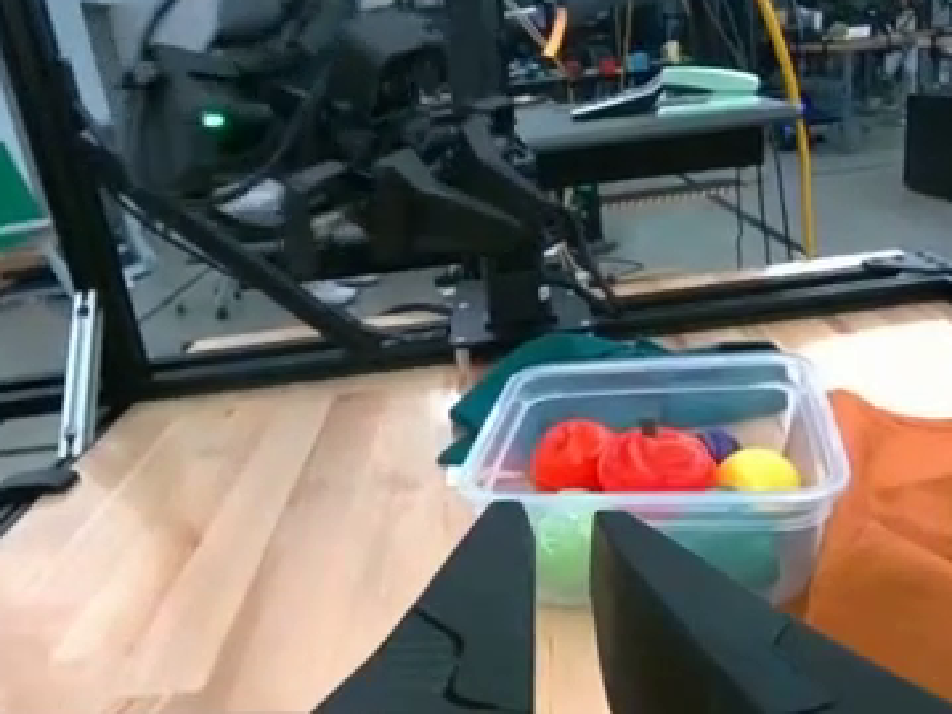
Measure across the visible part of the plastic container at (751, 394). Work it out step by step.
Real size: about 16.5 cm
Opposite edges: (459, 481), (847, 476)
Apparent size = sqrt((847 - 459)^2 + (481 - 476)^2) = 388 px
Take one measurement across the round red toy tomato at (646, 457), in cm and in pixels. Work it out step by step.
Real size: about 5.3 cm
Opposite edges: (603, 457), (712, 457)
Apparent size = 712 - 603 = 109 px
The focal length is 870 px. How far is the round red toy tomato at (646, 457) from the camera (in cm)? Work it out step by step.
Distance = focal length * real size / apparent size = 870 * 5.3 / 109 = 42.3 cm
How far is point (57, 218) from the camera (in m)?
0.72
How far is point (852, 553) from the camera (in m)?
0.31
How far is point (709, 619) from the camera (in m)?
0.08
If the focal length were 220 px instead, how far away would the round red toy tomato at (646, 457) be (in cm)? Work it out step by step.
Distance = focal length * real size / apparent size = 220 * 5.3 / 109 = 10.7 cm
